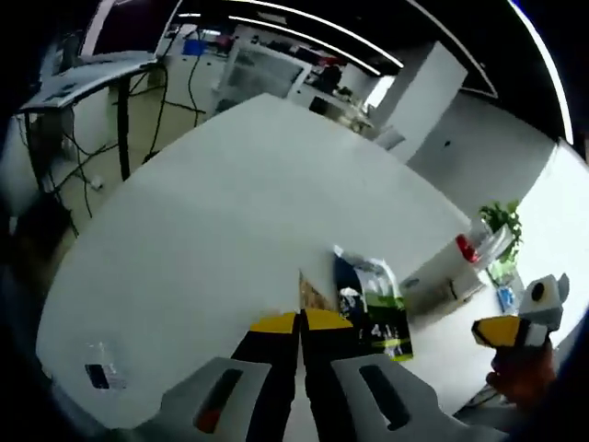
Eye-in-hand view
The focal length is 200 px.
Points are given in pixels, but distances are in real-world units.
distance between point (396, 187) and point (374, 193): 20 cm.
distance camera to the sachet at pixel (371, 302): 21 cm.
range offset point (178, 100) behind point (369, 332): 167 cm.
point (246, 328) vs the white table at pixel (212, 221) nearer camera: Point (246, 328).
